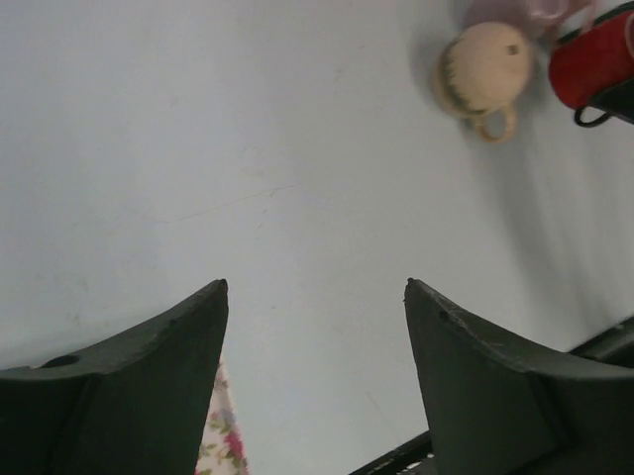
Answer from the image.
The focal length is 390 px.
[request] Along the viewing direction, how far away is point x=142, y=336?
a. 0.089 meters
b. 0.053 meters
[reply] a
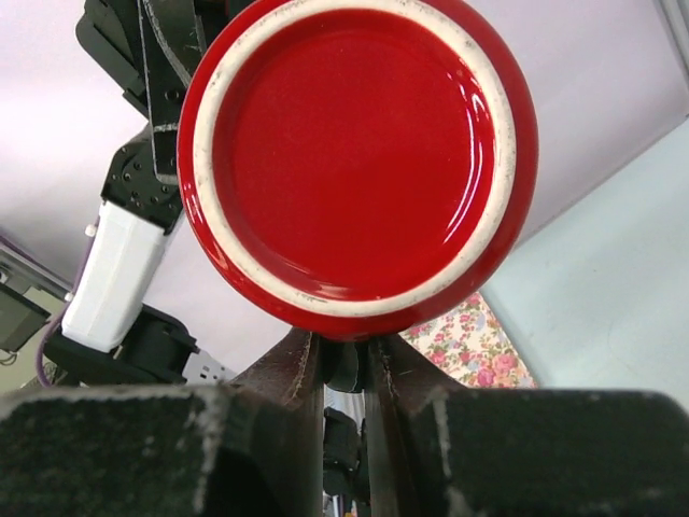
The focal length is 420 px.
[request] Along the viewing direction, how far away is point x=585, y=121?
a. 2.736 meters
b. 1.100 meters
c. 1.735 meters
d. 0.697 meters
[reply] d
